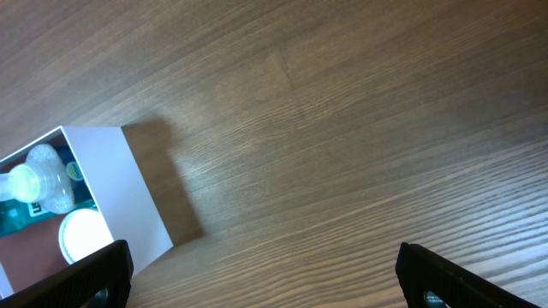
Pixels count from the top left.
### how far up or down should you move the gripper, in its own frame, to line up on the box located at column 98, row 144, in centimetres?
down: 6.3 cm

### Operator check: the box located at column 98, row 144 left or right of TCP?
left

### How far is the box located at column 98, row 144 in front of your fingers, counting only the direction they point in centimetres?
24.9 cm

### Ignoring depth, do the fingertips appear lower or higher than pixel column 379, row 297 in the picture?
higher

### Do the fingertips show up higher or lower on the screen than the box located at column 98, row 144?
lower

